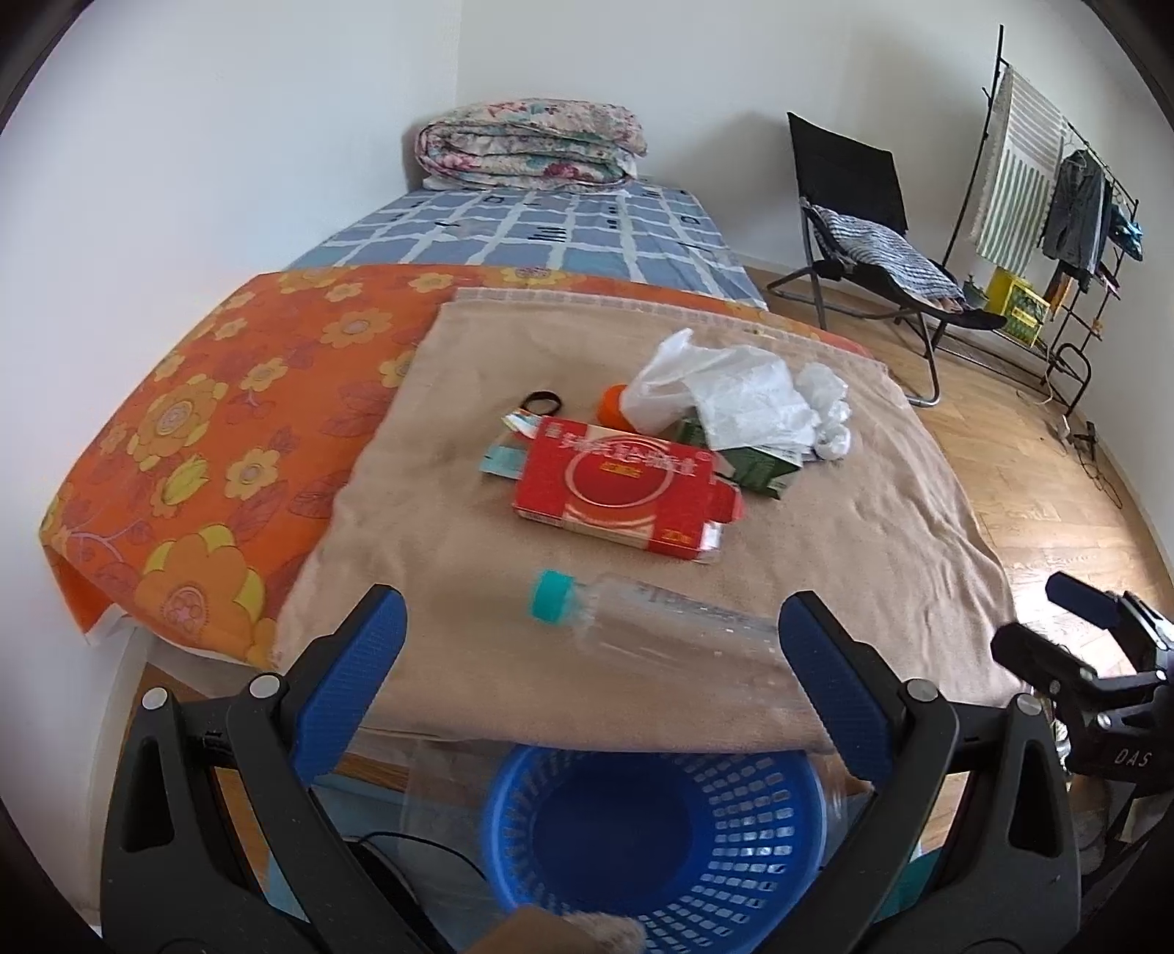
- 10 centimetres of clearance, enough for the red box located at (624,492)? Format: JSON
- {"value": true}
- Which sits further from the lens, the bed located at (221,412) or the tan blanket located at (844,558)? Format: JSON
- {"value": "bed"}
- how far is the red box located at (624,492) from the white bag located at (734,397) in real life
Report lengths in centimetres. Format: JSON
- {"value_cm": 13.0}
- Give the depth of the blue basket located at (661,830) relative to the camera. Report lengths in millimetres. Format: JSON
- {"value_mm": 399}
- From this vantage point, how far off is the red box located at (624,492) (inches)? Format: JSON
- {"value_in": 12.3}
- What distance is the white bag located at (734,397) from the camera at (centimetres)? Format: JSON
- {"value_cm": 35.8}
